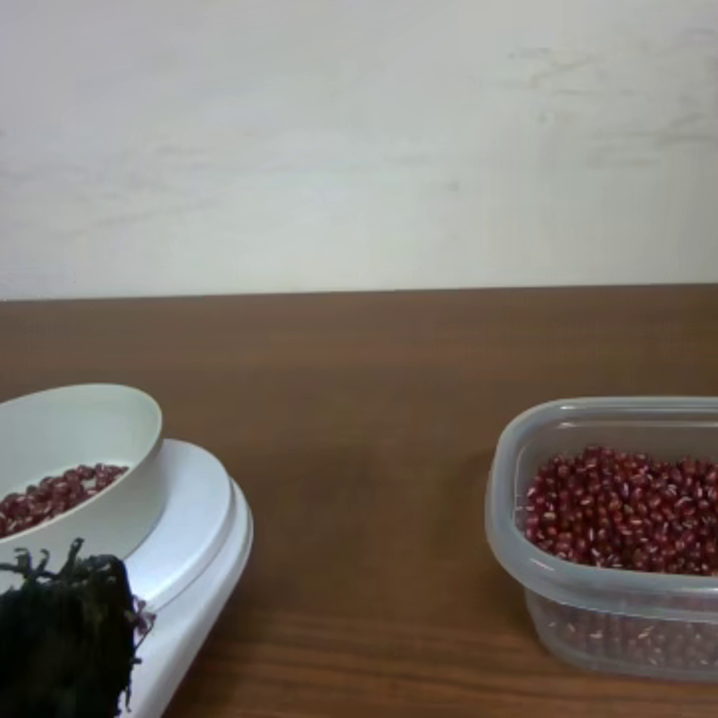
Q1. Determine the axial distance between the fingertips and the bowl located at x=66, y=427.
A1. 22.2 centimetres

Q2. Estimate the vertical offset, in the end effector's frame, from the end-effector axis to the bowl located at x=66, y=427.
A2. down 10.4 centimetres

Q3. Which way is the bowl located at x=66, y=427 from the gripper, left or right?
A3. left

